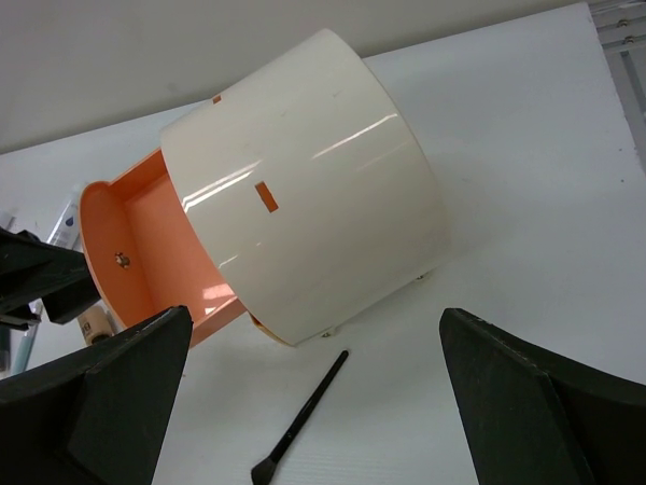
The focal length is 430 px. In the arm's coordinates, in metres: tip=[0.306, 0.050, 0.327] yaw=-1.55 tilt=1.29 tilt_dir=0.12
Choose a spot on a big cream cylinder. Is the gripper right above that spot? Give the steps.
Big cream cylinder: pixel (303, 178)
Going straight down, the gripper lands at: (421, 401)
Gap right in the image ~ -0.040 m
Gap up in the image ~ 0.126 m
Image right, in the arm's axes = (cos(yaw), sin(yaw)) = (cos(-1.55), sin(-1.55)) = (0.021, -1.000)
Image up, in the arm's axes = (-sin(yaw), cos(yaw)) = (1.000, 0.021)
Move = gap right * image right + gap up * image up = -0.040 * (0.021, -1.000) + 0.126 * (1.000, 0.021) = (0.125, 0.043) m
Target = tip + move = (0.306, 0.050) + (0.125, 0.043) = (0.431, 0.093) m
Length of the move = sqrt(0.125**2 + 0.043**2) = 0.132 m
Lined up (within 0.02 m)? 0.132 >= 0.02, so no
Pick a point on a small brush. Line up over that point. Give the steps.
Small brush: pixel (263, 473)
Going straight down, the gripper lands at: (421, 401)
Gap right in the image ~ -0.171 m
Gap up in the image ~ -0.070 m
Image right, in the arm's axes = (cos(yaw), sin(yaw)) = (cos(-1.55), sin(-1.55)) = (0.021, -1.000)
Image up, in the arm's axes = (-sin(yaw), cos(yaw)) = (1.000, 0.021)
Move = gap right * image right + gap up * image up = -0.171 * (0.021, -1.000) + (-0.070) * (1.000, 0.021) = (-0.074, 0.170) m
Target = tip + move = (0.306, 0.050) + (-0.074, 0.170) = (0.232, 0.220) m
Length of the move = sqrt((-0.074)**2 + 0.170**2) = 0.185 m
Already lined up (within 0.02 m)? 0.185 >= 0.02, so no
